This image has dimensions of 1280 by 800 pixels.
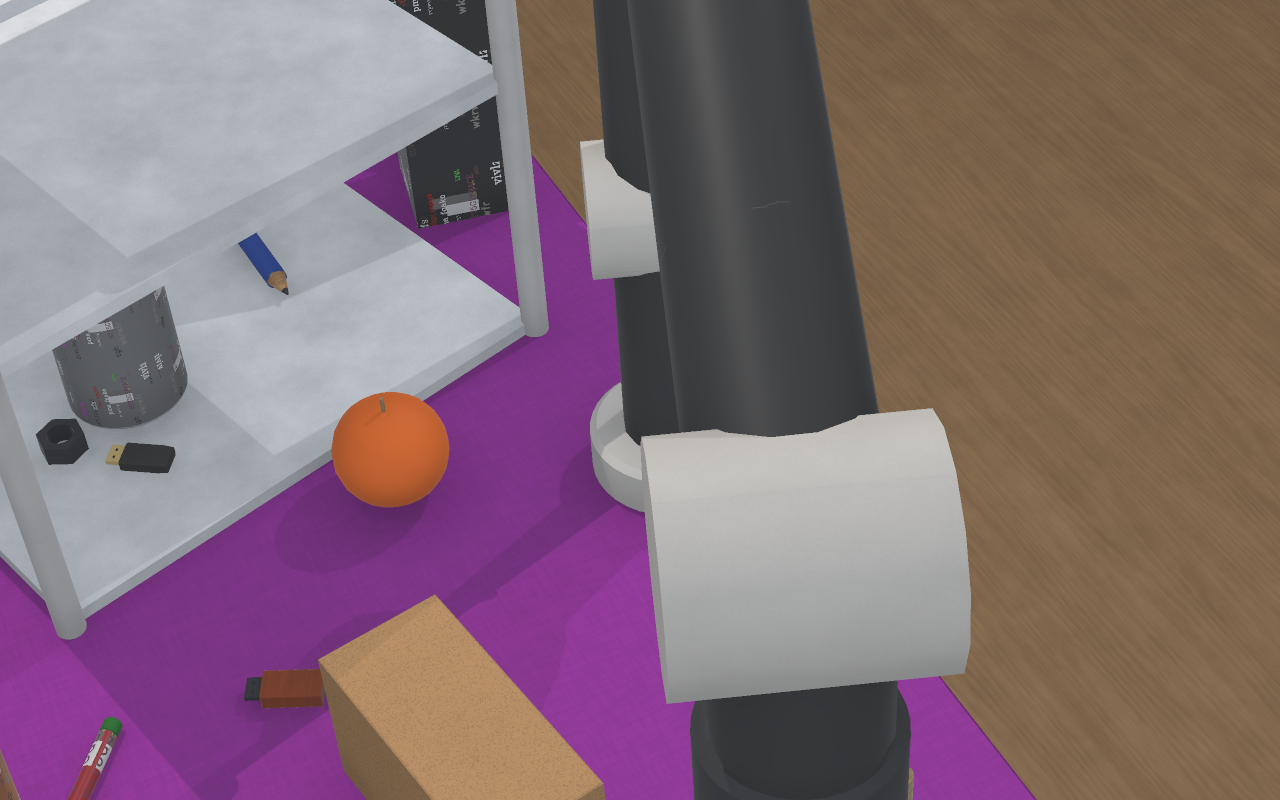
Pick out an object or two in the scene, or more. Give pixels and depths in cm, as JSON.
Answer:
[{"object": "nut", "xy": [59, 434], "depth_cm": 134.4}]

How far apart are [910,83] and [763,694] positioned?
2.409 metres

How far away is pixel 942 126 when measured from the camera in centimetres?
287.0

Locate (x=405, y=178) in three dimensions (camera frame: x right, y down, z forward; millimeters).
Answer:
(-160, -151, 1509)

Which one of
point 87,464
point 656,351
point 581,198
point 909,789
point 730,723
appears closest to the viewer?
point 730,723

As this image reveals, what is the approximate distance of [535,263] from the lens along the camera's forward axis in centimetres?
136.7

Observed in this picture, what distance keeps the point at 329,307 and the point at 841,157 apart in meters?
1.502

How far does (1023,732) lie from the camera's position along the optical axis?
216.9cm

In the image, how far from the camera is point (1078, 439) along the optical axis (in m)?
2.452

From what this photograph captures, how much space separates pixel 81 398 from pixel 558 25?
1828 mm

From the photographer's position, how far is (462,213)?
1491 millimetres

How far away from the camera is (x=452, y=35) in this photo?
1393 mm

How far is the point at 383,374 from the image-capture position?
137.7 cm

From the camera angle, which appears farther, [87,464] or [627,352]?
[87,464]

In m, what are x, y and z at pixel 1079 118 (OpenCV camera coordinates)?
(0.571, -0.366, 2.868)

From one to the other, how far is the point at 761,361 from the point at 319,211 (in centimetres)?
93.5

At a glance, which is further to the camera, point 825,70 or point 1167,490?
point 825,70

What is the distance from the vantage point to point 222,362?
1.392 m
